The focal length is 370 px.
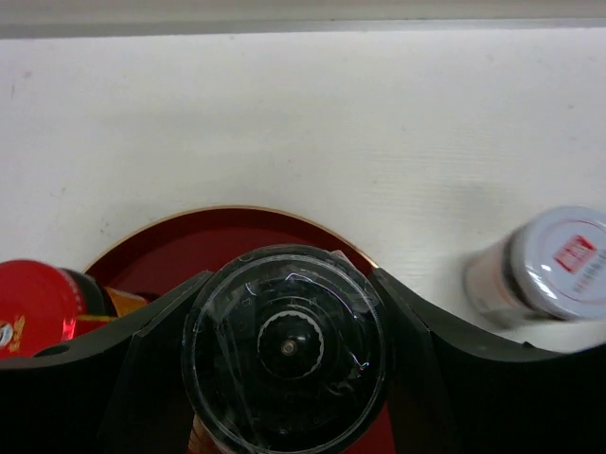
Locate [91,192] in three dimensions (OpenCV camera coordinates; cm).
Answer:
(-19.2, -3.4, 33.2)

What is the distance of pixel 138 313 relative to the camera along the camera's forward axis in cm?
9.9

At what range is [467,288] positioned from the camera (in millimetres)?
279

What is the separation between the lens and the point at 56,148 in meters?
0.348

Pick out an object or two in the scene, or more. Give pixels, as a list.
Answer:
- clear-lidded black-capped jar (285,345)

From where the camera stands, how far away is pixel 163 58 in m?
0.371

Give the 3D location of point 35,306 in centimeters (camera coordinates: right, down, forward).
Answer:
(-11.8, 3.4, 16.1)

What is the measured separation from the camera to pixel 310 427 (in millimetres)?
102

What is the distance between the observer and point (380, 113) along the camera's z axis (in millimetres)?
335

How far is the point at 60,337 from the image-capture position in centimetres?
15.6

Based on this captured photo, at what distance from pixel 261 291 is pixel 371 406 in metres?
0.044

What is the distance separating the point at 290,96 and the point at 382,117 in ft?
0.286

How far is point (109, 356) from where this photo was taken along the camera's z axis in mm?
70

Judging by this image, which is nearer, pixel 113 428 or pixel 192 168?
pixel 113 428

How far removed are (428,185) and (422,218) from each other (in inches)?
1.18

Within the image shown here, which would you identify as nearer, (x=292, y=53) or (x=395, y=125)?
(x=395, y=125)

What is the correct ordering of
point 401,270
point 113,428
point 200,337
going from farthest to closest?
point 401,270 → point 200,337 → point 113,428

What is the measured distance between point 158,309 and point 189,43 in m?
0.353
